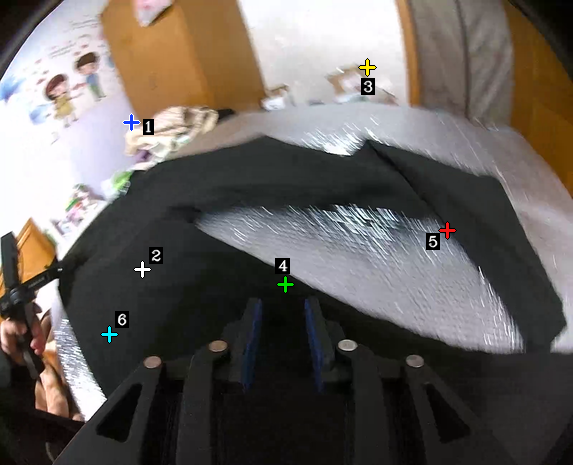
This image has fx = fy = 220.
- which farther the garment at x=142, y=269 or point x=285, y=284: the garment at x=142, y=269
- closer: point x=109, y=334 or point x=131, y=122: point x=109, y=334
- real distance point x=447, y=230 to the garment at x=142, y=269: 25.8 cm
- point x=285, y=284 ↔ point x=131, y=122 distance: 180.5 cm
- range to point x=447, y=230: 14.0 cm
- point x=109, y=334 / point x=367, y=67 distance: 145.5 cm
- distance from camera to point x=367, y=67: 88.4 cm
